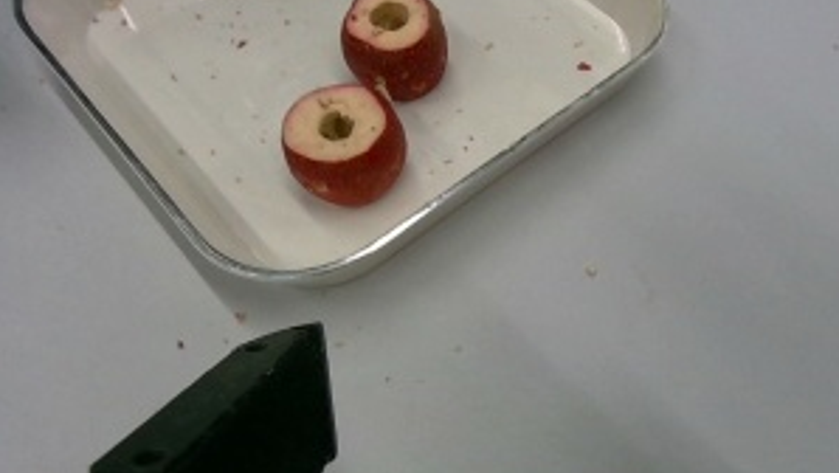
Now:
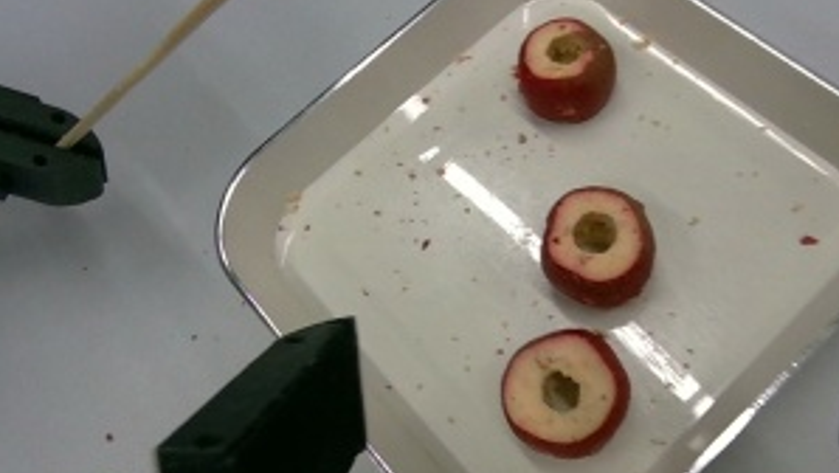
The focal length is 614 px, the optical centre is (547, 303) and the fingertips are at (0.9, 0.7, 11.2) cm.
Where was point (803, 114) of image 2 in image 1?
out of view
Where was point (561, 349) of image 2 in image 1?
[342, 94]
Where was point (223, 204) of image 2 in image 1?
out of view
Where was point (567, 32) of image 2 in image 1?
out of view
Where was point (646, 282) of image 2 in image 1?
[438, 80]
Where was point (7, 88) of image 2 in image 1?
out of view
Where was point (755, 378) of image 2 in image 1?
[522, 139]
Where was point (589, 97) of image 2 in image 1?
out of view
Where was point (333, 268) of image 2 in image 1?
[146, 58]
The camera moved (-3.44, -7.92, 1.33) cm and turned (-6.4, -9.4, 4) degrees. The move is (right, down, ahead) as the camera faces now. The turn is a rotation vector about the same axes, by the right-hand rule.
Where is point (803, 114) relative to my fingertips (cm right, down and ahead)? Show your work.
Match in image 1: out of view, so can't triangulate
Depth ≈ 16.9 cm
Right of the camera = (x − centre x) × depth ÷ focal length = (803 − 547) × 16.9 ÷ 614 = 7.0 cm
Down from the camera = (y − centre y) × depth ÷ focal length = (114 − 303) × 16.9 ÷ 614 = -5.2 cm
Offset = (right, down, depth) − fingertips = (7.0, -5.2, 16.9) − (0.9, 0.7, 11.2) = (6.1, -5.9, 5.7) cm
Between the fingers? no
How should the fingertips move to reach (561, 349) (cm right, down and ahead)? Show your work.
Match in image 1: (342, 94)
Lens distortion: small
Without the rotation = (342, 94) rotated by (6.4, 9.4, -4) degrees = (426, 37)
Parallax in y = 37 − 349 = -312 px
Pixels from centre = 37 − 303 = -266 px
Depth = (focal length × move down − pixels from centre × move ahead) ÷ parallax = (614 × (-7.92) − (-266) × 1.33) ÷ (-312) = (-4862.88 − (-353.78)) ÷ (-312) = -4509.1 ÷ (-312) = 14.5 cm
Right of the camera = (x − centre x) × depth ÷ focal length = (561 − 547) × 14.5 ÷ 614 = 0.3 cm
Down from the camera = (y − centre y) × depth ÷ focal length = (349 − 303) × 14.5 ÷ 614 = 1.1 cm
Offset = (right, down, depth) − fingertips = (0.3, 1.1, 14.5) − (0.9, 0.7, 11.2) = (-0.6, 0.4, 3.3) cm
Between the fingers? no
